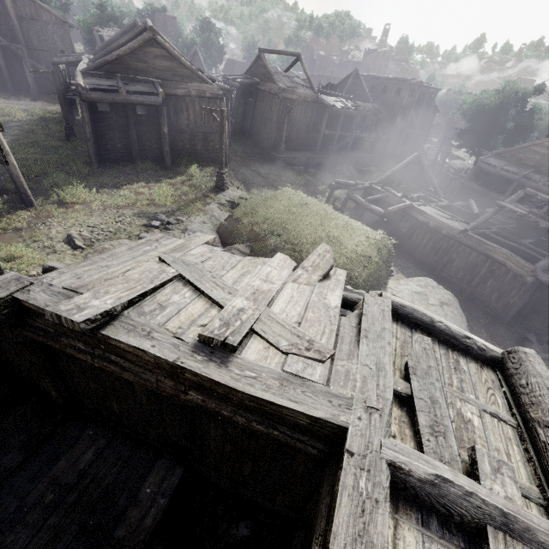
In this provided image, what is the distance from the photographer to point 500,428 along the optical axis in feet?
10.5

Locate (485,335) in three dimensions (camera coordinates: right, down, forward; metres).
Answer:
(12.30, 3.58, 16.03)

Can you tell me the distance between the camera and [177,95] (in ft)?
65.7

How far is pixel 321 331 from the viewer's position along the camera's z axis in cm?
365

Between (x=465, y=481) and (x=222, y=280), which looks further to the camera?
(x=222, y=280)

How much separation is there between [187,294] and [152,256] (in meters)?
1.43

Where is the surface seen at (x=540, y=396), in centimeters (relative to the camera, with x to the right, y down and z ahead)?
(314, 144, 323)

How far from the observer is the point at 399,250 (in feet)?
73.5

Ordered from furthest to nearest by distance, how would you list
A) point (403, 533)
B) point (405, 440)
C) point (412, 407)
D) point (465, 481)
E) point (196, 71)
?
point (196, 71) > point (412, 407) > point (405, 440) > point (465, 481) > point (403, 533)

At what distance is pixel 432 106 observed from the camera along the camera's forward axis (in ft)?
130

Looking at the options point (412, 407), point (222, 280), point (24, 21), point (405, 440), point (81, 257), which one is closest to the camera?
point (405, 440)

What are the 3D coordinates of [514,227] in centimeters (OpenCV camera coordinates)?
(2009, -392, 2300)

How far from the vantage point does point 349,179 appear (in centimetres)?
3297

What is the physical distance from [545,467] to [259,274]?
162 inches

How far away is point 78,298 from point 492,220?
31.3 meters

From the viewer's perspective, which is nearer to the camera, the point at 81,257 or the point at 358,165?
the point at 81,257

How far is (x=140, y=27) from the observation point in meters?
20.3

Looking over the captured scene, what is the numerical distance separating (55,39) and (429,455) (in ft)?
174

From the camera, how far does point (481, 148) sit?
122 ft

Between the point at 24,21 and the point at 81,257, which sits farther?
the point at 24,21

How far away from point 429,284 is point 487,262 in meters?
4.60

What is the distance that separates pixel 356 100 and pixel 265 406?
43037 millimetres

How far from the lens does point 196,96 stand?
67.3 ft
